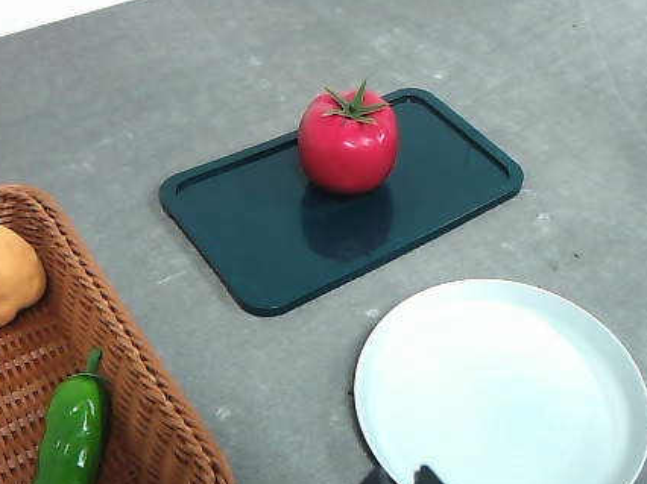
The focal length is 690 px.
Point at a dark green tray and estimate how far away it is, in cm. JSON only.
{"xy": [255, 223], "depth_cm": 53.2}
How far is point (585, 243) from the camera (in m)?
0.55
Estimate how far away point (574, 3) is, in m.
0.79
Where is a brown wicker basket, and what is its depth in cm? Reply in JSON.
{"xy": [149, 460], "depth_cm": 37.9}
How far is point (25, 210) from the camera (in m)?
0.45
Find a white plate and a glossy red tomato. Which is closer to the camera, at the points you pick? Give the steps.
White plate: pixel (500, 404), depth ~ 44.7 cm
Glossy red tomato: pixel (348, 140), depth ~ 51.3 cm
Comparison: 44.7 < 51.3
Closer: white plate
